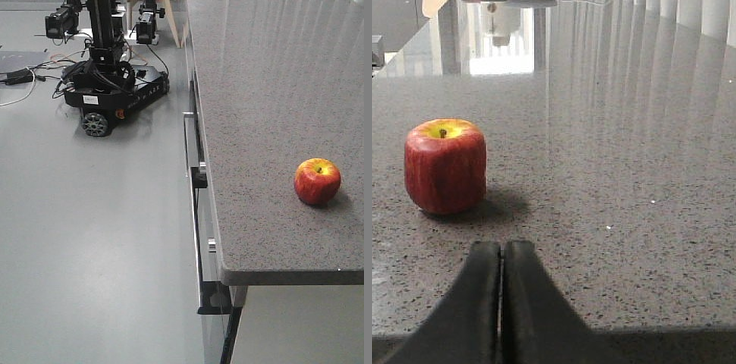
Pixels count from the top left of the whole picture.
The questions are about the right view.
(1) will need to grip the apple at column 446, row 167, how wide is it
Measure in cm. Tell me briefly.
Solution: Looks like 6.2 cm.
(2) Give me the range from the camera to the apple at column 446, row 167. Measure in cm. Tell me briefly.
Solution: It's about 38.0 cm away.
